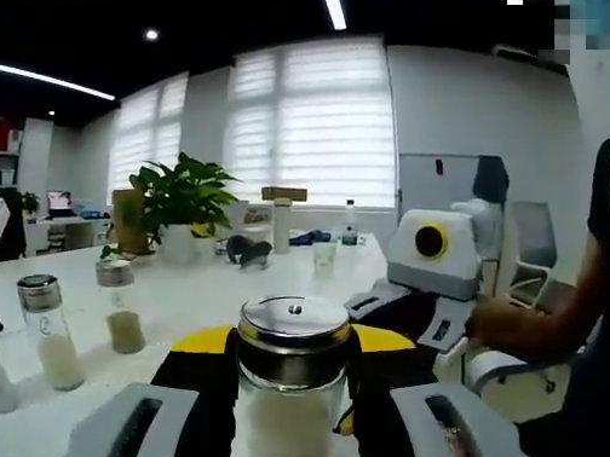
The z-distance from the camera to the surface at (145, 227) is 67.9 centimetres.
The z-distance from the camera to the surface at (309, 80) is 221.2 centimetres.
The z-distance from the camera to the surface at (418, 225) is 17.7 centimetres.
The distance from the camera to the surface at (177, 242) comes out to 72.4 centimetres.
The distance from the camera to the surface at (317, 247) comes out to 72.9 centimetres.
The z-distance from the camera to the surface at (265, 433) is 8.7 centimetres.
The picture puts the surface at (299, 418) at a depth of 8.6 centimetres.
